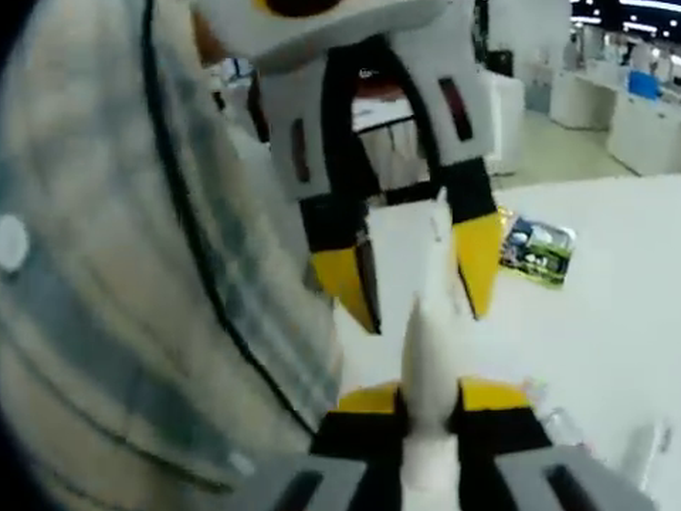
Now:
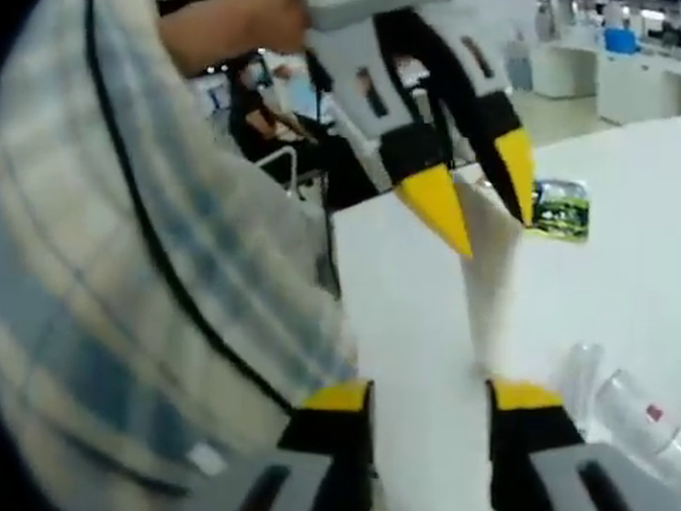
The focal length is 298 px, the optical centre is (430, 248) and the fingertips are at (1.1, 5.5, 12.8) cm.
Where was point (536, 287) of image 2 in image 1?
[506, 323]
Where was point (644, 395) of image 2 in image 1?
[579, 433]
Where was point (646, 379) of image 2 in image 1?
[583, 421]
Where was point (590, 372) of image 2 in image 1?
[535, 405]
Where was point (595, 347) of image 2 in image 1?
[543, 384]
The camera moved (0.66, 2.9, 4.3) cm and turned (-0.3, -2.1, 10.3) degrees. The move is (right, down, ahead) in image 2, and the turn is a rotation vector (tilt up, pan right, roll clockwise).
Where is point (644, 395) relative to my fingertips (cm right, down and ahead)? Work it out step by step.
Same point in image 1: (579, 433)
Lens distortion: too large to triangulate
Depth ≈ 16.9 cm
Right of the camera ≈ 17.1 cm
Down from the camera ≈ 11.7 cm
From the fingertips = (right, down, depth) - fingertips = (17.1, 11.7, 16.9) - (1.1, 5.5, 12.8) = (16.0, 6.2, 4.1) cm
Between the fingers? no
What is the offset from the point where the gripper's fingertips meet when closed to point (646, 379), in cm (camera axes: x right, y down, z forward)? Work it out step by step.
Same point in image 1: (583, 421)
Lens distortion: too large to triangulate
Depth ≈ 19.8 cm
Right of the camera ≈ 19.7 cm
Down from the camera ≈ 11.9 cm
From the fingertips = (right, down, depth) - fingertips = (19.7, 11.9, 19.8) - (1.1, 5.5, 12.8) = (18.6, 6.4, 7.0) cm
Between the fingers? no
